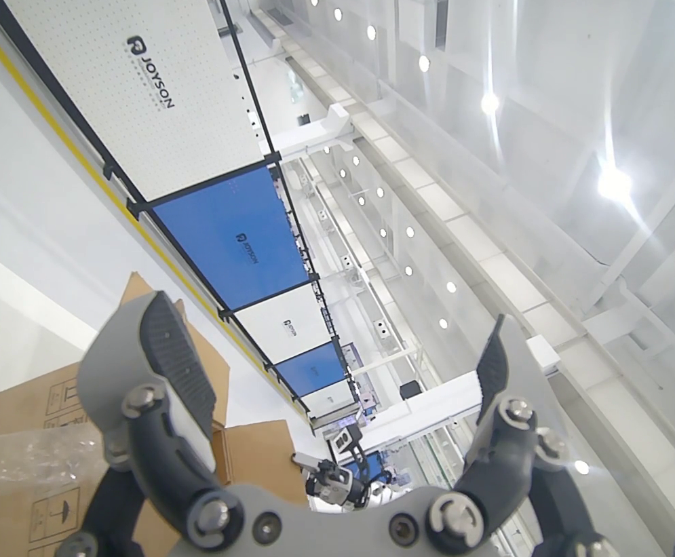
- I'd like the distance from the camera to the spot at pixel (467, 388). Give it in m. No need to be exact.
- 6.1 m
- What is the Euclidean distance between the spot at pixel (222, 275) and the spot at pixel (121, 108) in m? No need to be exact.
- 1.6 m
- Depth of the spot at pixel (201, 275) from the viewer in m? No need to be exact.
- 3.1 m
- Which is the far one, the spot at pixel (222, 275) or the spot at pixel (436, 397)?
- the spot at pixel (436, 397)
- In terms of depth, which comes first from the camera: the spot at pixel (121, 108) or the spot at pixel (642, 425)?
- the spot at pixel (121, 108)
- Say the depth of the spot at pixel (490, 171). Give it in m. No need to be exact.
- 6.3 m
